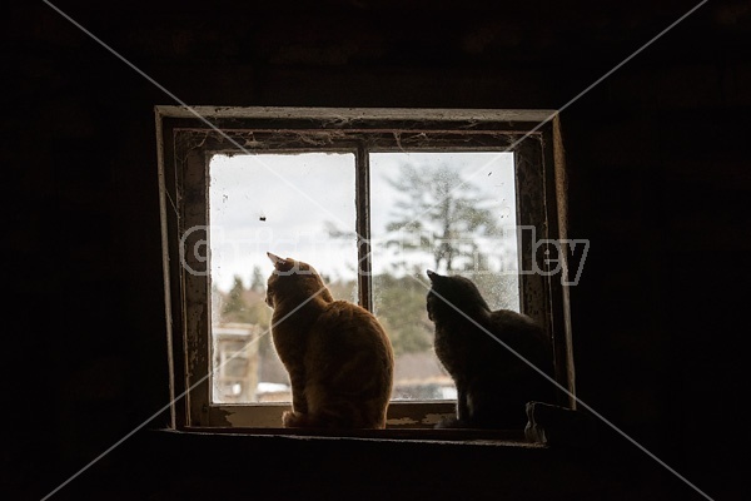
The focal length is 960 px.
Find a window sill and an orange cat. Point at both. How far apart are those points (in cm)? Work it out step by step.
Window sill: pixel (376, 435), depth ≈ 179.4 cm
Orange cat: pixel (328, 352), depth ≈ 192.4 cm
Difference in the image plane ≈ 16.9 cm
Depth difference = 192.4 − 179.4 = 13.0 cm
Total distance = √(difference in the image plane² + depth difference²) = √(16.9² + 13.0²) = 21.3 cm
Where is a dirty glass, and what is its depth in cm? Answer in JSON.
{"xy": [441, 242], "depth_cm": 214.4}
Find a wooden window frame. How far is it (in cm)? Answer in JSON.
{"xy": [343, 137], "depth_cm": 211.1}
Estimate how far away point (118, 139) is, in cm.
183.1
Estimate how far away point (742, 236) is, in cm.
185.1
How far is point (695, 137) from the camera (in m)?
1.87
